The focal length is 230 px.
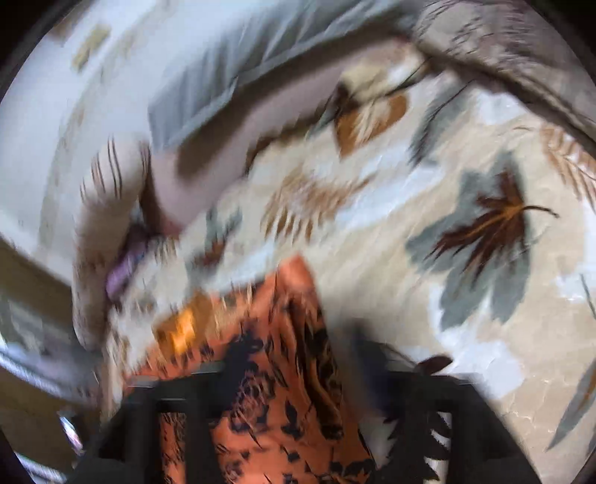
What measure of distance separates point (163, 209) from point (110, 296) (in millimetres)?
301

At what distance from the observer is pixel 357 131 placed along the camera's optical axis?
0.952ft

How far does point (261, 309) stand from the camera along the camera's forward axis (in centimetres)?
20.9

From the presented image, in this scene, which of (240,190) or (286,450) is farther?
(240,190)

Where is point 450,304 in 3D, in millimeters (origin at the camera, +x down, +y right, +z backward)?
(31, 107, -139)

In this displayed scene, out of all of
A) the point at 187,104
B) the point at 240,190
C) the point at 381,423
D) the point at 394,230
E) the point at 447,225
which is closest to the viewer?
the point at 381,423

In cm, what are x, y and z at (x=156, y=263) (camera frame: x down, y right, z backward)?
(0.3, -35.4, -47.3)

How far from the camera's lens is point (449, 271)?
148 mm

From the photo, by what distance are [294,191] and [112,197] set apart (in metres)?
0.343

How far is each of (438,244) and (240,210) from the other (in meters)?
0.300

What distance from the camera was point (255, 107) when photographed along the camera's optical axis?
333 millimetres

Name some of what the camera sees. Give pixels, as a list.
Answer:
- grey cloth (223, 70)

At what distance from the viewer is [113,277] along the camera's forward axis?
1.462 ft

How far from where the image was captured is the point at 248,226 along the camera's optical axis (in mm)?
325

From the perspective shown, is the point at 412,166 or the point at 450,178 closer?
the point at 450,178

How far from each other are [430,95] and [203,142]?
406 mm

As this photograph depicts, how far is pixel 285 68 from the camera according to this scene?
292 mm

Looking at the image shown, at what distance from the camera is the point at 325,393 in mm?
138
